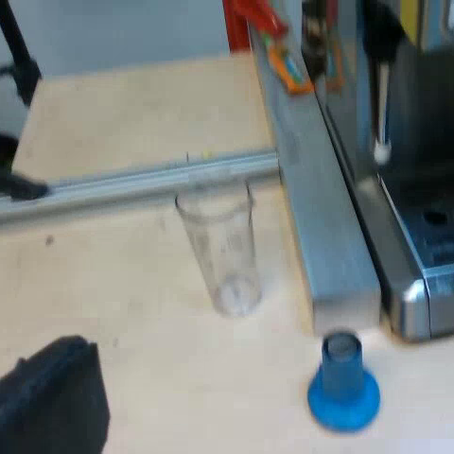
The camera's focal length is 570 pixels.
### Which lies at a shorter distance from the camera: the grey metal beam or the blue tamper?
blue tamper

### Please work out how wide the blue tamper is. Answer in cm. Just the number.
4.5

